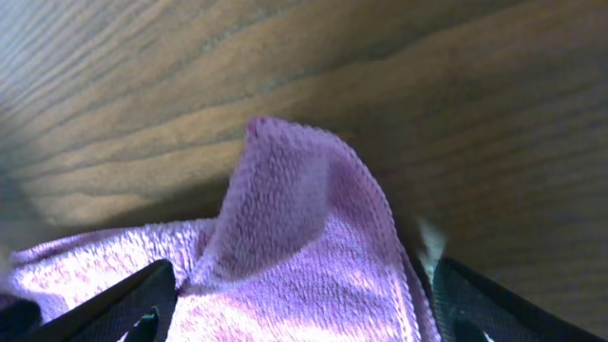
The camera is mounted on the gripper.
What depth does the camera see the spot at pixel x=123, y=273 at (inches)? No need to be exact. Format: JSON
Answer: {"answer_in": 6}
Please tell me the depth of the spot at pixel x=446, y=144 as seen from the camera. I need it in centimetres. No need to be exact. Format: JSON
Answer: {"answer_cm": 9}
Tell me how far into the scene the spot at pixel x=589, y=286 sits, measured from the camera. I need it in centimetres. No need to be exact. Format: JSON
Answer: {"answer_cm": 8}
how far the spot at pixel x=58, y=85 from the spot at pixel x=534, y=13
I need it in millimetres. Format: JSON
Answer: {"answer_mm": 223}
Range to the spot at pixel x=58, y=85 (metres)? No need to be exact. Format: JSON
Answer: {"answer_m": 0.18}
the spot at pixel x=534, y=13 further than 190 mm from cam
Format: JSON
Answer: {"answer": false}
